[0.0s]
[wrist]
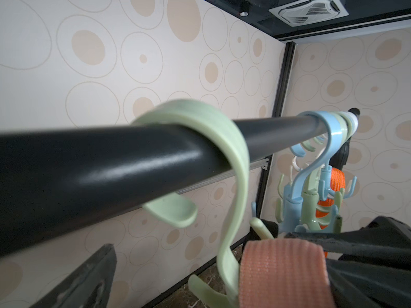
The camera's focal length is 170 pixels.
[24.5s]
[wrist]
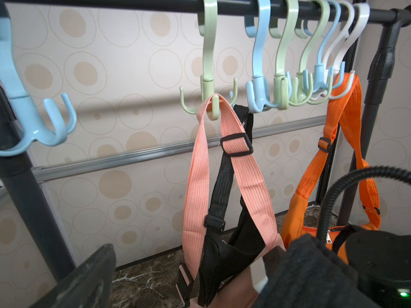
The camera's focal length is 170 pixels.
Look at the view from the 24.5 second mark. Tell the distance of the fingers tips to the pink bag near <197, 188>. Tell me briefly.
The gap from the gripper tips to the pink bag near <197, 188> is around 6.1 inches.
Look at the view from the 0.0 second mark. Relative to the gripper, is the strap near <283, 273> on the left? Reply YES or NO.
NO
